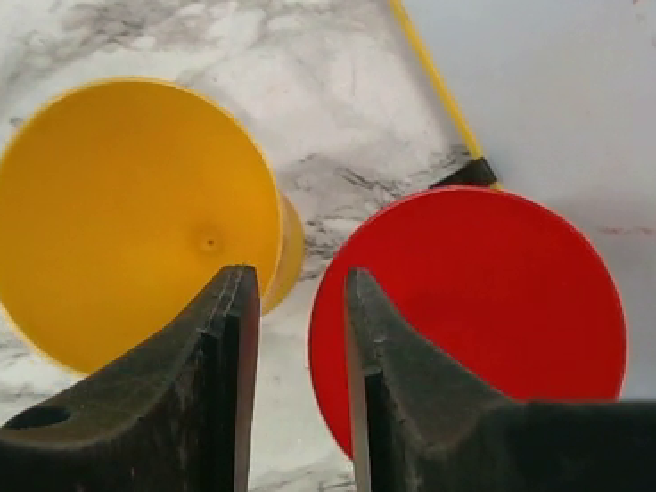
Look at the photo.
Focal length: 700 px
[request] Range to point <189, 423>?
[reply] Measured from the camera, point <189, 423> is 3.4 inches away.
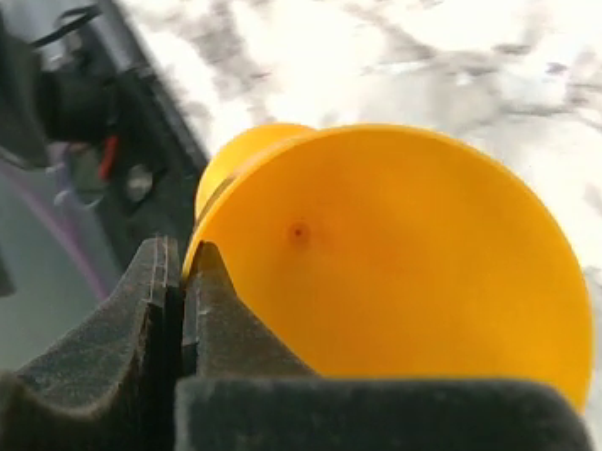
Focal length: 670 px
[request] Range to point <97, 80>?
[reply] Measured from the camera, point <97, 80> is 21.8 inches away.
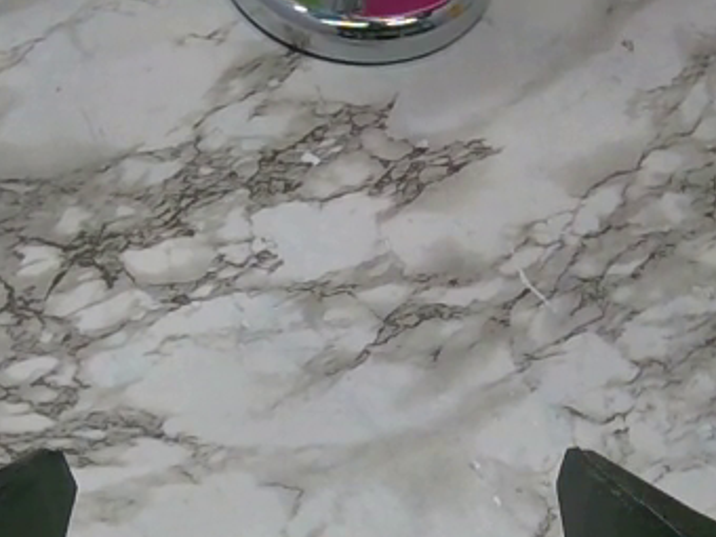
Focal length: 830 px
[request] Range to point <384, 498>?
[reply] Measured from the camera, point <384, 498> is 12.8 inches away.
